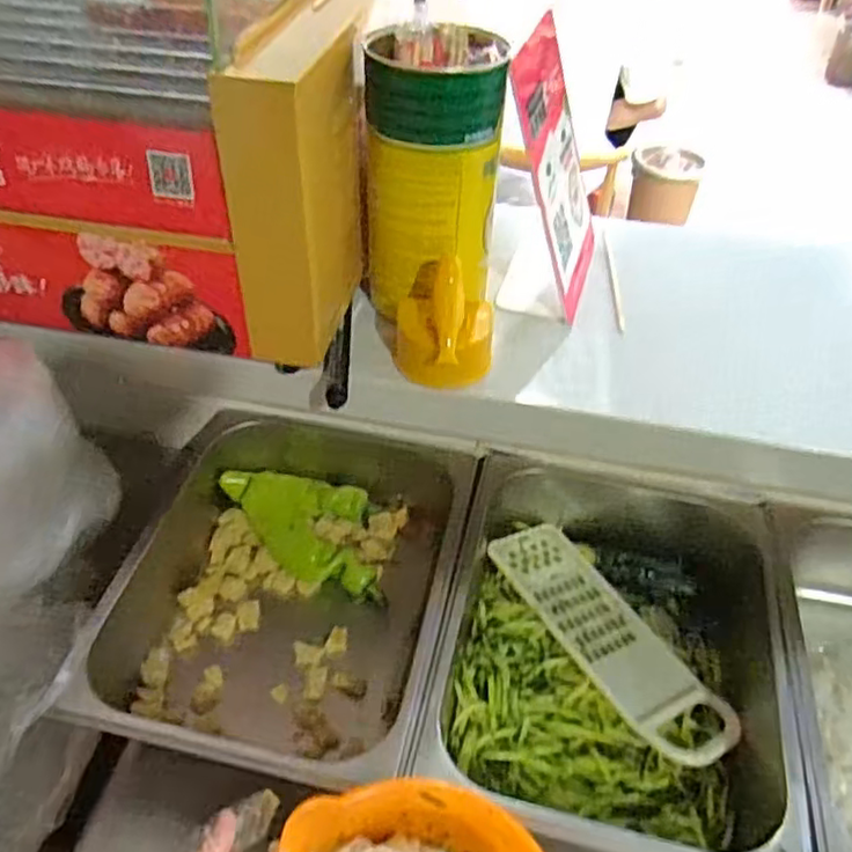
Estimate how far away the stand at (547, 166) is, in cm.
60.0
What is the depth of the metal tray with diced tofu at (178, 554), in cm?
66.8
